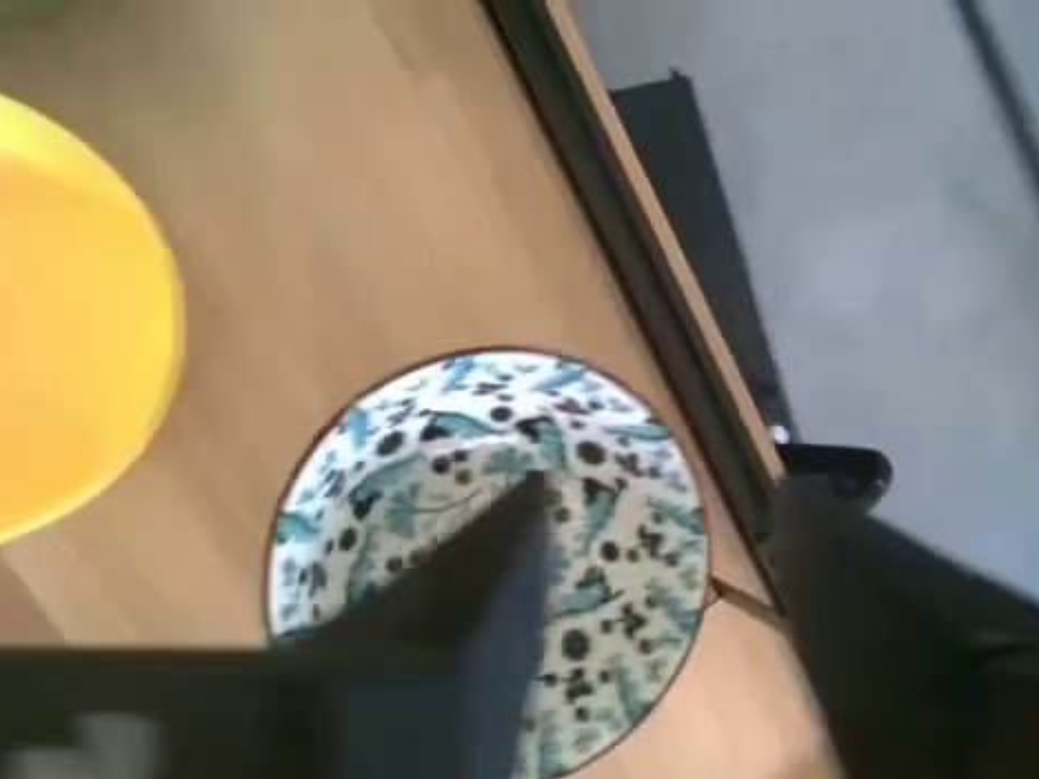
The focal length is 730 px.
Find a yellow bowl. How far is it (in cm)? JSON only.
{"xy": [32, 274], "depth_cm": 23.7}
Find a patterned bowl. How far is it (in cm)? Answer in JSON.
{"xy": [491, 413], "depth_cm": 20.4}
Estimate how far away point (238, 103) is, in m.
0.298
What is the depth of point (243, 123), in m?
0.298
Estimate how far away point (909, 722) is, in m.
0.072
